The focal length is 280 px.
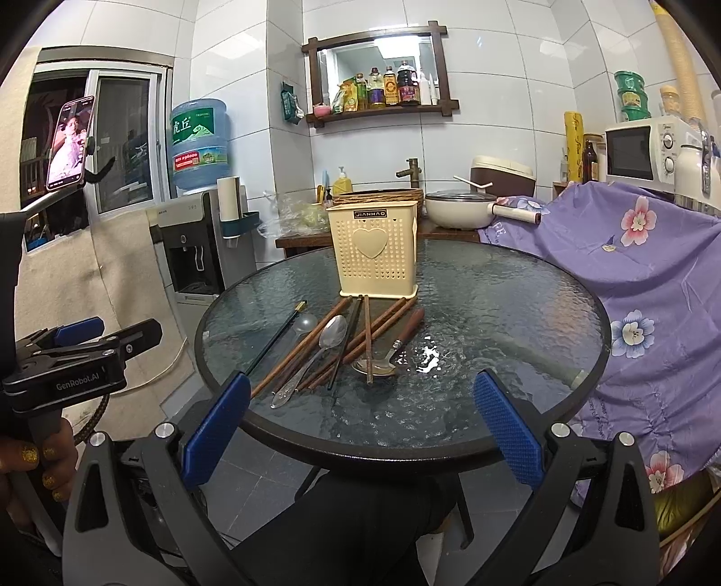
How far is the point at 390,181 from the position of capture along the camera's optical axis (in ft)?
4.381

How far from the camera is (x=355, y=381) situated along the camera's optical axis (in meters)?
0.282

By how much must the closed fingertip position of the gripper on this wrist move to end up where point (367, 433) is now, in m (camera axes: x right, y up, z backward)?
(0.005, -0.085, -0.086)

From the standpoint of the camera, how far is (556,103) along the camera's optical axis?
91.3cm

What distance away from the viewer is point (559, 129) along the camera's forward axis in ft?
3.183

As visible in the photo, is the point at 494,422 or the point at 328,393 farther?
the point at 328,393

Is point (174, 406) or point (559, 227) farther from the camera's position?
point (174, 406)

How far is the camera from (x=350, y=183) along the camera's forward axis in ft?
4.459

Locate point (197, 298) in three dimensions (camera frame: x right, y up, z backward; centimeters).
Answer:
(-69.8, -3.3, -104.1)

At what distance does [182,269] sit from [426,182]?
1.236 m

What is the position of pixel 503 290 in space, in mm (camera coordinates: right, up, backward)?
(256, 0, -451)

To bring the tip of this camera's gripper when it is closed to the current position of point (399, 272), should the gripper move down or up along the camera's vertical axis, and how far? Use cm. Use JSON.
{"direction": "up", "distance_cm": 6.6}

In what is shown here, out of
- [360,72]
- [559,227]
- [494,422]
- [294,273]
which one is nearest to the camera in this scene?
[494,422]

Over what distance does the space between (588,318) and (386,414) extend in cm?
35.4

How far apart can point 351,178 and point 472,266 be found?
3.284 feet

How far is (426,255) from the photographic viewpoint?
27.40 inches

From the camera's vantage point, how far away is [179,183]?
0.913 m

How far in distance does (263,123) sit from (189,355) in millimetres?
1151

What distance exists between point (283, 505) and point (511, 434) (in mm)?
955

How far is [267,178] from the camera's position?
1.064 meters

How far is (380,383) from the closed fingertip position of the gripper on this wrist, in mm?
160

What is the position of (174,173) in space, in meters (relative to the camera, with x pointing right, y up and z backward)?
(-0.771, 0.488, -0.885)

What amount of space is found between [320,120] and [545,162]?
3.896 feet

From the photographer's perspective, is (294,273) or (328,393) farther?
(294,273)

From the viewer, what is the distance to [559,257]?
2.176 ft

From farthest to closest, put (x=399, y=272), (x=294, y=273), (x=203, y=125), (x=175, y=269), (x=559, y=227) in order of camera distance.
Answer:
(x=175, y=269) > (x=203, y=125) > (x=559, y=227) > (x=294, y=273) > (x=399, y=272)

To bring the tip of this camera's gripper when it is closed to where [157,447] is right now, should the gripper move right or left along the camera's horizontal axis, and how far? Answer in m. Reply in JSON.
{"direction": "left", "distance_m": 0.059}
